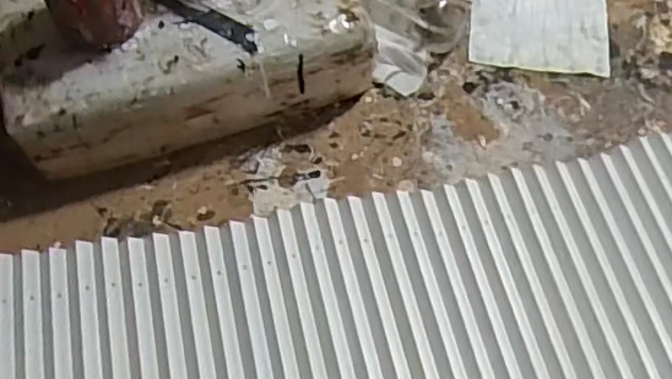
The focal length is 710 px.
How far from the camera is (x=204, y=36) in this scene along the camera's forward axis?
1.784 ft

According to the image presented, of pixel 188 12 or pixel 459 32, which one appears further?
pixel 459 32

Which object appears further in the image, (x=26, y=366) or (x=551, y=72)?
(x=551, y=72)

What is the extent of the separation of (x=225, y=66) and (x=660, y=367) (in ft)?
1.171

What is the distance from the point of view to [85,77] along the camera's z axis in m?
0.524

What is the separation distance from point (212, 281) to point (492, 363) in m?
0.177

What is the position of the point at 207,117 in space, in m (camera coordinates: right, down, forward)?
(-0.103, -0.058, 0.570)

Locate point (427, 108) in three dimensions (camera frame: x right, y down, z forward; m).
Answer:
(0.081, -0.072, 0.634)

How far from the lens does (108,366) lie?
1.369 ft

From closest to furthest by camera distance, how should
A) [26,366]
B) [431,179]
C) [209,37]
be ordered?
[26,366] → [209,37] → [431,179]

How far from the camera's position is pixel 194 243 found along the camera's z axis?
456 millimetres

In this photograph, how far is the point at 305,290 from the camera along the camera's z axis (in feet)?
1.454

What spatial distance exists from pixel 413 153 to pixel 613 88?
19.9 cm

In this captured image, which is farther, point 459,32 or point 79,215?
point 459,32

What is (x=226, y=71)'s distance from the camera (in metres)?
0.538

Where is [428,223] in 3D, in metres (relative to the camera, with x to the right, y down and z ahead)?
(0.061, 0.023, 0.469)

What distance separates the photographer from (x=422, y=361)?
0.423 metres

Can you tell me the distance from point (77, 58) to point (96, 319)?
0.214m

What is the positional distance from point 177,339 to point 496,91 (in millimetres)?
371

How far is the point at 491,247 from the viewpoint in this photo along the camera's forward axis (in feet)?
1.511

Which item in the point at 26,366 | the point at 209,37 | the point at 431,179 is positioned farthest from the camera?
the point at 431,179

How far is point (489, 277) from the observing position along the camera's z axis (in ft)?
1.477

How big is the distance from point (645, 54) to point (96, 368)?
1.808 feet
